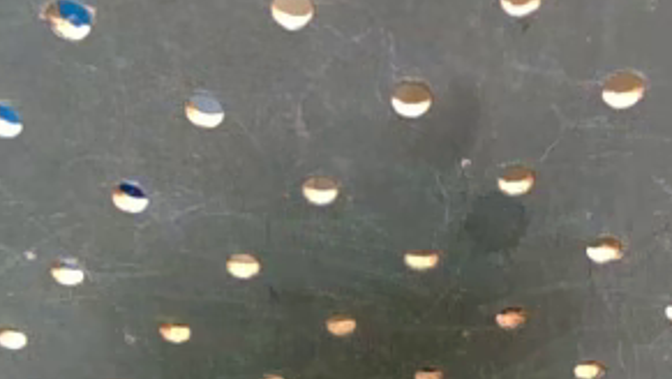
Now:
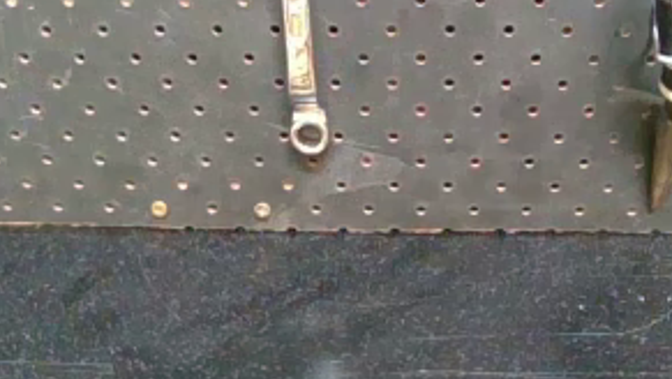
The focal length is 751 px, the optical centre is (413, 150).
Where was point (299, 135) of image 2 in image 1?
out of view
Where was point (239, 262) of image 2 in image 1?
out of view
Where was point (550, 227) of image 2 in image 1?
out of view
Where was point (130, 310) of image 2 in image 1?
out of view
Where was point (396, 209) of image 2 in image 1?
out of view
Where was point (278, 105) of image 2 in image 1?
out of view
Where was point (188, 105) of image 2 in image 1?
out of view
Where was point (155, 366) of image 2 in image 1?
out of view
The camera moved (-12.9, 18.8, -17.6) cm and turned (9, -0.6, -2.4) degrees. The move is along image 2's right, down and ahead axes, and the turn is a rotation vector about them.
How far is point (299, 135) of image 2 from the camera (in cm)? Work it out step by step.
Match in image 1: out of view, so can't triangulate
Depth ≈ 35.3 cm
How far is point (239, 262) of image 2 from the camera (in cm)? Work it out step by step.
Match in image 1: out of view, so can't triangulate
Depth ≈ 36.0 cm
